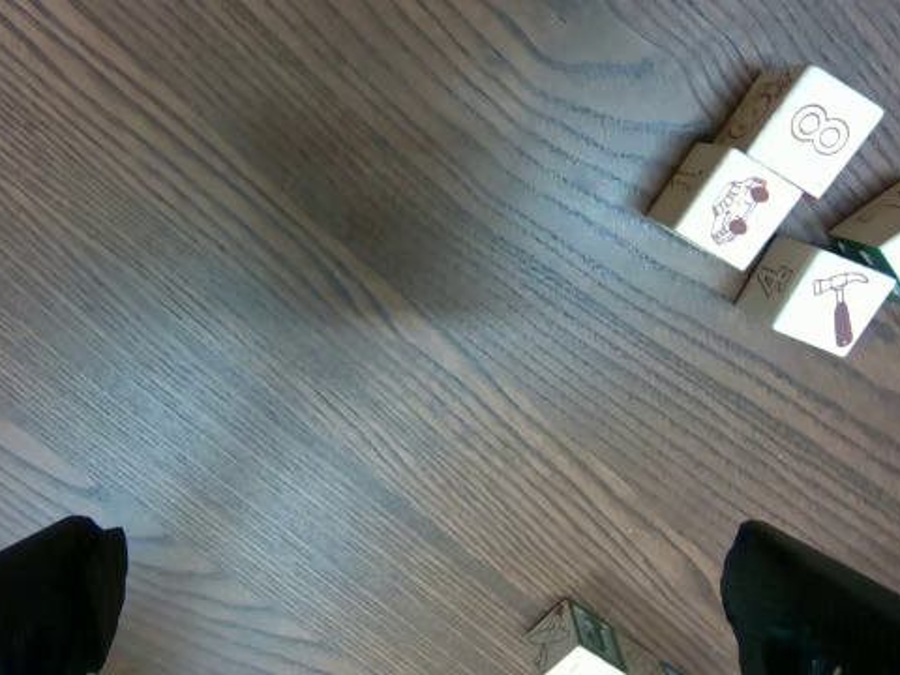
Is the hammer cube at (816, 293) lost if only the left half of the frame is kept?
yes
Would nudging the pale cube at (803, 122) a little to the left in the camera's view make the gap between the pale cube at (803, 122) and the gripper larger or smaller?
smaller
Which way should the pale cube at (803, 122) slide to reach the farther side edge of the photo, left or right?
left
